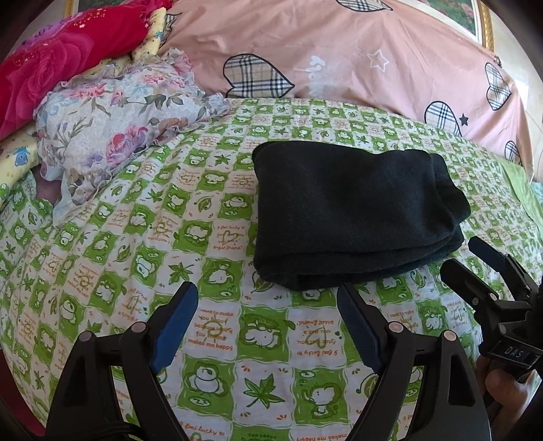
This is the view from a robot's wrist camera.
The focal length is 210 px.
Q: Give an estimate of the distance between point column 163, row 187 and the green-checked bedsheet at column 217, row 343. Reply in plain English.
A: Around 21.4cm.
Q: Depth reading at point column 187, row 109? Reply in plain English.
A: It's 36.8cm away.
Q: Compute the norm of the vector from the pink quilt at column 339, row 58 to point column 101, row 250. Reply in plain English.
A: Close to 58.4cm.
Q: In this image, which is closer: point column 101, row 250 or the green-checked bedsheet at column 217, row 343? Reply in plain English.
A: The green-checked bedsheet at column 217, row 343, I think.
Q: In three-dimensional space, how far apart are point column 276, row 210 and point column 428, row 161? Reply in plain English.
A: The distance is about 18.9cm.
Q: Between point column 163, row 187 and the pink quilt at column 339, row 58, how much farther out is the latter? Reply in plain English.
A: 9.1cm, approximately.
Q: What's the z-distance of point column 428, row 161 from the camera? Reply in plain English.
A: Around 17.8cm.
